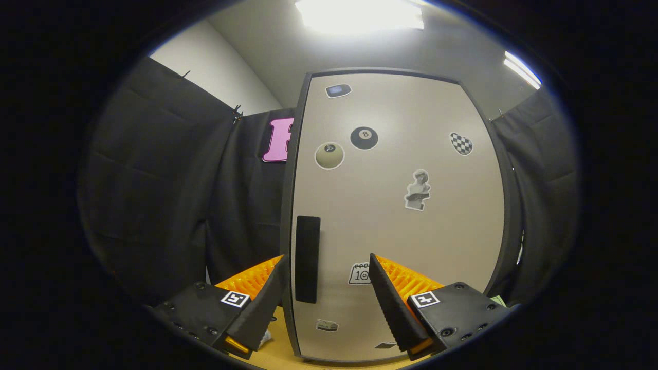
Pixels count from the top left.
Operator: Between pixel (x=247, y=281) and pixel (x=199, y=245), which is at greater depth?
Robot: Pixel (x=199, y=245)
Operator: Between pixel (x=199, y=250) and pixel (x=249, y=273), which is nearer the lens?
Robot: Pixel (x=249, y=273)
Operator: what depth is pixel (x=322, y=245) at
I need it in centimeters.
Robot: 22.0 cm
